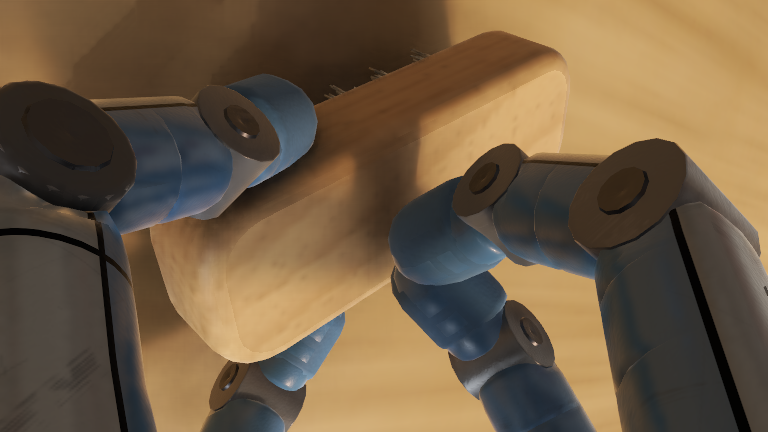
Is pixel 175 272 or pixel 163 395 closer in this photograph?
pixel 175 272

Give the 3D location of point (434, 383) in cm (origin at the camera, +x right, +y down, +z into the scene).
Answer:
(1.5, 4.9, 19.8)

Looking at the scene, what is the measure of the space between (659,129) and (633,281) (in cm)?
20.8

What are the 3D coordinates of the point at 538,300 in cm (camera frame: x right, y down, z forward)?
(5.1, 2.8, 22.4)

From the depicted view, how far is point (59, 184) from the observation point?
0.061 metres

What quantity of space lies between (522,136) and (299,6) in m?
0.055

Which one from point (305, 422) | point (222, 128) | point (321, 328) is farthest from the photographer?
point (305, 422)

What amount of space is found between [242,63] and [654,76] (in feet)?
0.539

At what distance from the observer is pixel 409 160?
0.121 metres

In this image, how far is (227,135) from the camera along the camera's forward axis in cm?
8.7

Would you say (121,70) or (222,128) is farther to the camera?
(121,70)

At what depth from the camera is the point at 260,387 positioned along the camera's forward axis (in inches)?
4.95

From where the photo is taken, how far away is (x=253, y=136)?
0.091 m

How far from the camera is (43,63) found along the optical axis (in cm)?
11.6

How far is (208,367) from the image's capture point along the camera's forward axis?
0.487 ft

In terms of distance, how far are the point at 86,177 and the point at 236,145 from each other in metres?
0.026

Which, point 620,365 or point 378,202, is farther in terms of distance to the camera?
point 378,202

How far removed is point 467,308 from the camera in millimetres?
113

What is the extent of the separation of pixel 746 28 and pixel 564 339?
0.156 m

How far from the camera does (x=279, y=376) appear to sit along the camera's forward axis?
127 mm

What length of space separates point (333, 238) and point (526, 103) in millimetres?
52

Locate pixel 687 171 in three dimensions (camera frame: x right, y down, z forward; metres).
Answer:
(0.030, -0.004, 0.068)

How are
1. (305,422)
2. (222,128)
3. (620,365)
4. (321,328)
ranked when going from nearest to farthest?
(620,365), (222,128), (321,328), (305,422)
